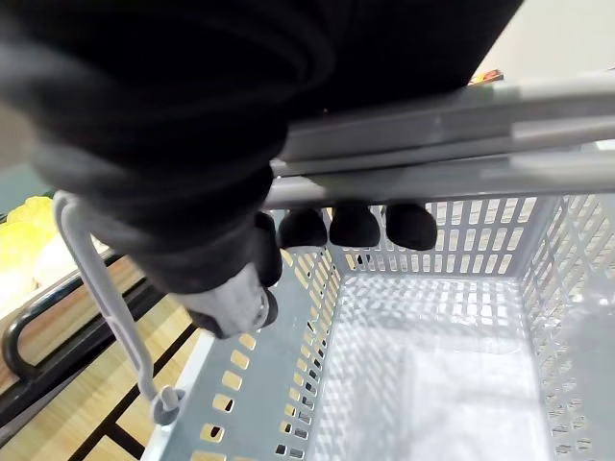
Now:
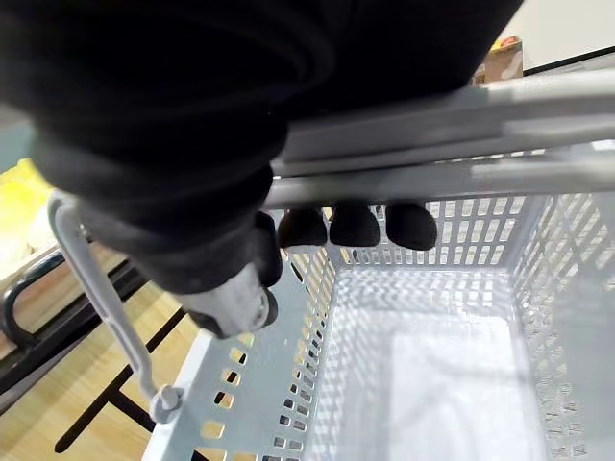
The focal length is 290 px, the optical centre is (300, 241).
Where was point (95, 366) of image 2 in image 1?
[93, 398]
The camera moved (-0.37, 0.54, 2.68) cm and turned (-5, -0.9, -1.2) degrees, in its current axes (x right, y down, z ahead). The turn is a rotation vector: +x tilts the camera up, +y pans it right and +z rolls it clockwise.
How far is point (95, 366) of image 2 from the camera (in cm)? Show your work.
Same point in image 1: (93, 398)
Lens distortion: small
Without the rotation = (93, 398) rotated by (5, 0.9, 1.2) degrees = (105, 361)
Parallax in x = 105 - 95 = 10 px
Pixels from centre = 105 - 300 = -195 px
Depth = (focal length · move right - pixels from centre · move ahead) / parallax = (290 · (-0.37) - (-195) · 2.68) / 10 = (-107.3 - (-522.6)) / 10 = 415.3 / 10 = 41.5 cm
